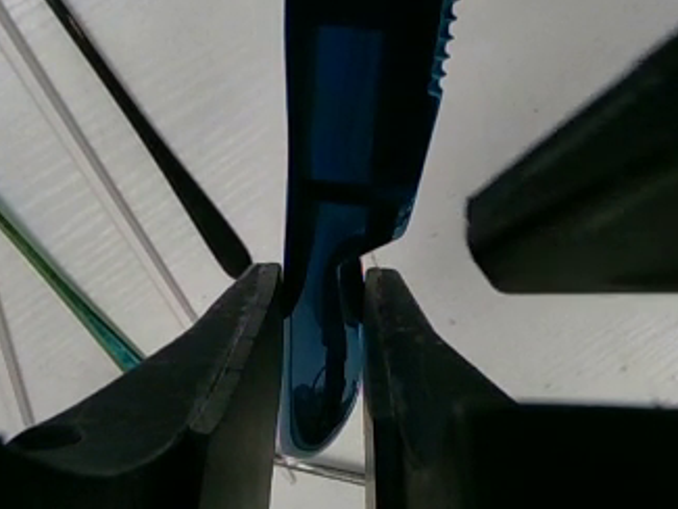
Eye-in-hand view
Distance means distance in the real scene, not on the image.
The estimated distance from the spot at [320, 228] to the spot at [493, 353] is 24 cm.
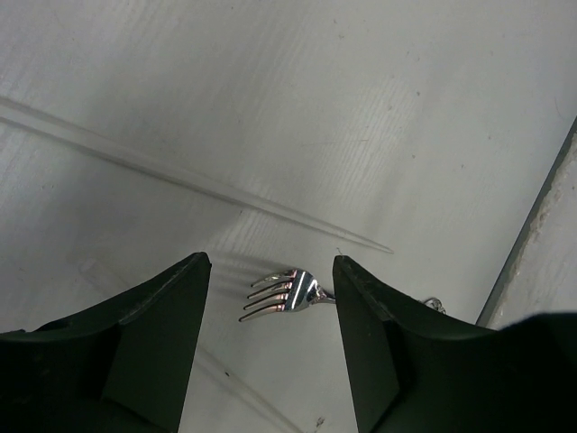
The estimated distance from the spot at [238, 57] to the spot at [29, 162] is 10 cm.
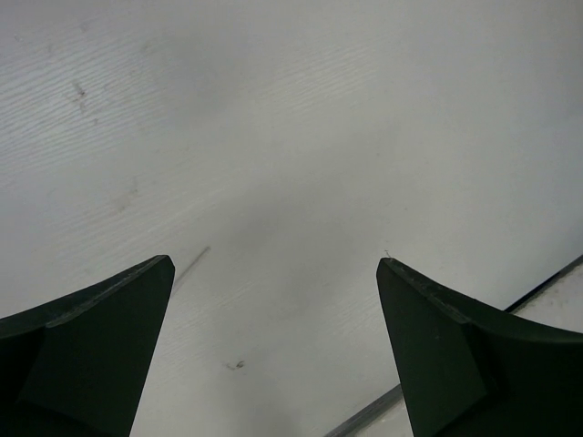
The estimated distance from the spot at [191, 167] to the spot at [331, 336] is 22 cm.
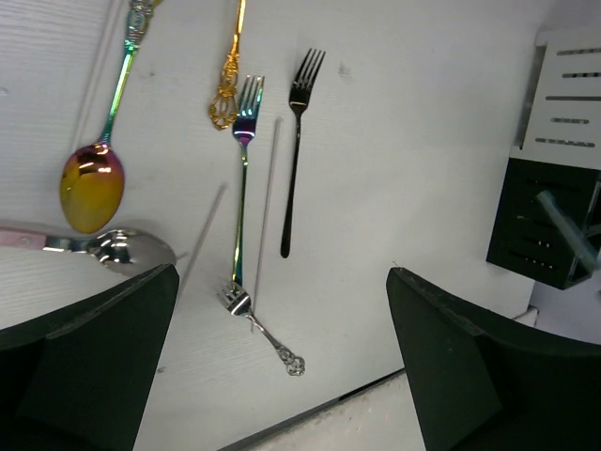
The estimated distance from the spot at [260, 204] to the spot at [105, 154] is 15 cm.
